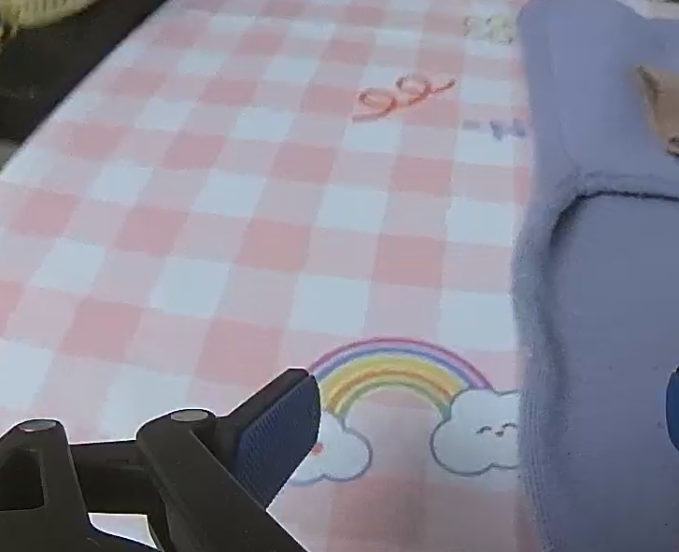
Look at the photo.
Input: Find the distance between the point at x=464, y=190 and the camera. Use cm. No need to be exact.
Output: Around 29 cm.
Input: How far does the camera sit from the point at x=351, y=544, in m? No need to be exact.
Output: Around 0.18 m.
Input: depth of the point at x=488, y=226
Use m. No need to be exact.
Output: Around 0.27 m.
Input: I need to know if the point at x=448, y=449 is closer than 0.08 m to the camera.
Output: No.
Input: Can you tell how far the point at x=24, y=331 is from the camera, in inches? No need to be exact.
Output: Around 9 in.
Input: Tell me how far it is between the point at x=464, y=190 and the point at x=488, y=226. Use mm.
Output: Around 24 mm.
